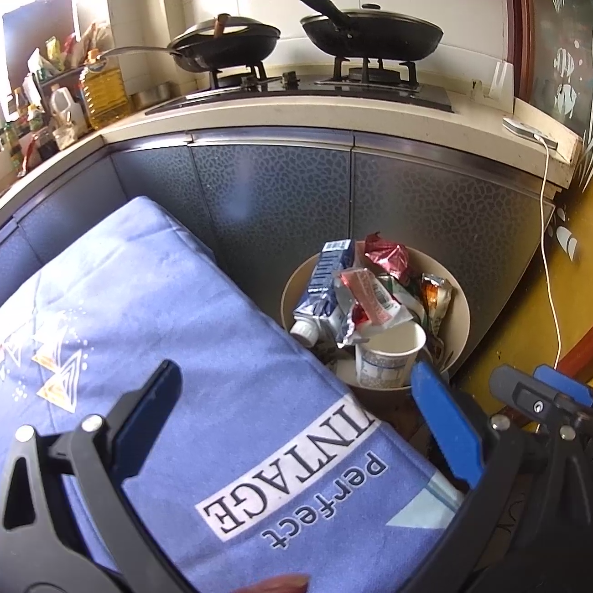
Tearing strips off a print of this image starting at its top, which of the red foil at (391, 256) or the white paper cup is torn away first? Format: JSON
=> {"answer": "the red foil"}
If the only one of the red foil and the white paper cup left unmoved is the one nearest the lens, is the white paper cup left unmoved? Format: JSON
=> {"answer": "yes"}
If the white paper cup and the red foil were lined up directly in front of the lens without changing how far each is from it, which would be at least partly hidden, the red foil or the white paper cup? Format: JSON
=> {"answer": "the red foil"}
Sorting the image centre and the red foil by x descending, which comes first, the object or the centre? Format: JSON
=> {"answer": "the object"}
